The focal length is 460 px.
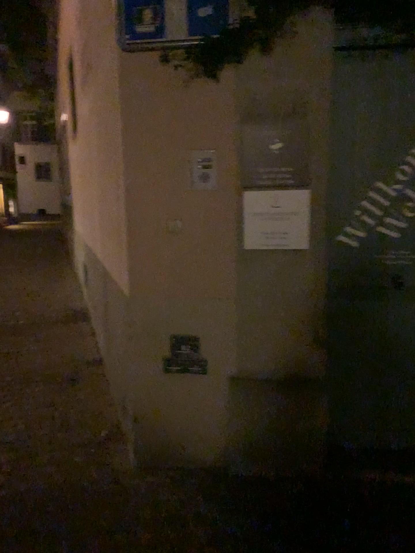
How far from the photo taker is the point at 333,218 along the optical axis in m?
2.28

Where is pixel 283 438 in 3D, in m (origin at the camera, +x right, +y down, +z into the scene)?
(0.38, 0.83, 2.28)

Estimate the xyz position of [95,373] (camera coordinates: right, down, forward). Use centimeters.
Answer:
(-89, 82, 367)

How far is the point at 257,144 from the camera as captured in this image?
2.11m

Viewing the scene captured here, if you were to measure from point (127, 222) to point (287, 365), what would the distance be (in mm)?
1049

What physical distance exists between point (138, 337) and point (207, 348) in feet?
1.19

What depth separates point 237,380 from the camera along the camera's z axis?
2275 millimetres

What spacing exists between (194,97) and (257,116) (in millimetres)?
304

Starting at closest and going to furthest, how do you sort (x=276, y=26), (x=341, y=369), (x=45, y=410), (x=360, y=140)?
(x=276, y=26), (x=360, y=140), (x=341, y=369), (x=45, y=410)

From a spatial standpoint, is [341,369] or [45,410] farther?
[45,410]

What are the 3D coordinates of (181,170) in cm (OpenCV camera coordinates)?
(-12, -47, 219)

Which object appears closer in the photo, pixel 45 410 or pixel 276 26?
pixel 276 26

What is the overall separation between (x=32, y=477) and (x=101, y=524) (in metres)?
0.58

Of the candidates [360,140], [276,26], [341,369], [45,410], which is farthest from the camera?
[45,410]

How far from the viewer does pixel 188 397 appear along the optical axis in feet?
7.79

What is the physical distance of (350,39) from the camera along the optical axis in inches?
85.5

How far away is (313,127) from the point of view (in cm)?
211

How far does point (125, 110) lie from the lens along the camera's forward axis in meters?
2.16

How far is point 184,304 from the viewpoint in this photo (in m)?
2.30

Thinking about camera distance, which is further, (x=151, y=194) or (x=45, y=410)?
(x=45, y=410)

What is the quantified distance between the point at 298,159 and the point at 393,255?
0.69m

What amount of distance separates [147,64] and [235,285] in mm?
1101

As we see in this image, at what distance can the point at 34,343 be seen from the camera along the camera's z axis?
443 centimetres
